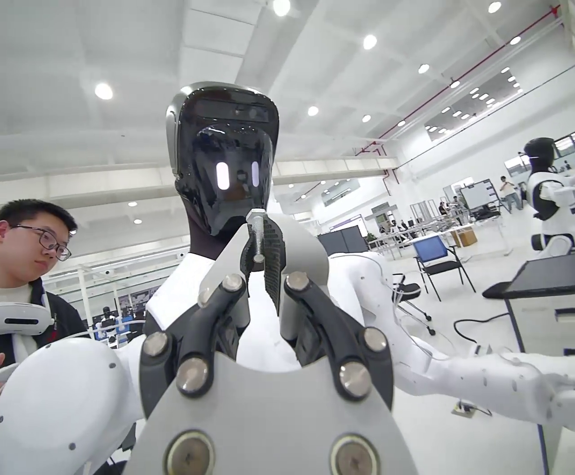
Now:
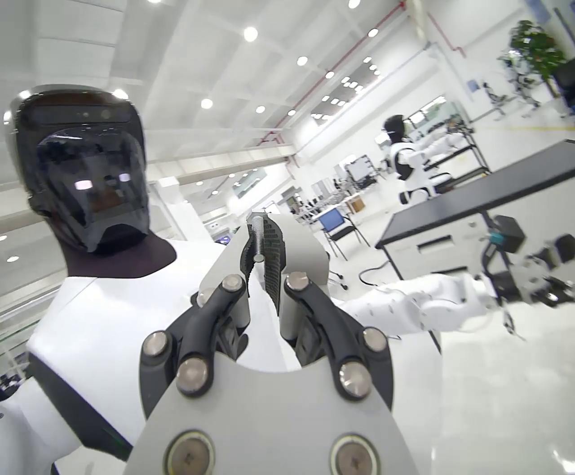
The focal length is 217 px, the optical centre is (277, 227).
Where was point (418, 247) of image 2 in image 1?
[557, 313]
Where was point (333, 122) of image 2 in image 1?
[451, 137]
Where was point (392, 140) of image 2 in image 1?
[534, 168]
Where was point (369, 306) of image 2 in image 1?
[485, 373]
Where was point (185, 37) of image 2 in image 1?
[307, 49]
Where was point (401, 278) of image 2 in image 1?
[522, 346]
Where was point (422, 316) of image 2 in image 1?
[556, 405]
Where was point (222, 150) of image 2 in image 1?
[320, 157]
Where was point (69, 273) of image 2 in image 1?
[190, 250]
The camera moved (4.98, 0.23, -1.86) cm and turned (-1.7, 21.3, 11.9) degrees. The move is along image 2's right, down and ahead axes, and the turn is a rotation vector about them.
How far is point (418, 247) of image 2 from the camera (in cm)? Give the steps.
In image 1: (557, 313)
Lens distortion: too large to triangulate
Depth ≈ 83.2 cm
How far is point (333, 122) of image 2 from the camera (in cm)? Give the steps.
In image 1: (451, 137)
Lens distortion: too large to triangulate
Depth ≈ 684.7 cm
